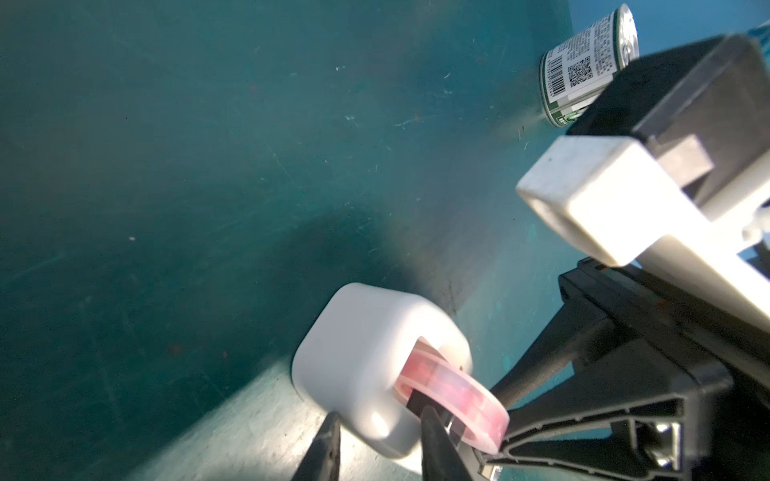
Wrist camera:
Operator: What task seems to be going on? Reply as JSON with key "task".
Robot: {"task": "handling a pink tape roll in a white holder, perhaps inserting or removing it"}
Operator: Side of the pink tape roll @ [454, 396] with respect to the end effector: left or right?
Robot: right
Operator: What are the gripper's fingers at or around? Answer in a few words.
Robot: White holder with a pink roll
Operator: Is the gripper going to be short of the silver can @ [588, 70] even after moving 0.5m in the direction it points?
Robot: no
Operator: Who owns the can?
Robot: Can't tell from the photo
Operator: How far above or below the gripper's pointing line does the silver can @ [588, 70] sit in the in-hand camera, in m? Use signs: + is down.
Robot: -0.110
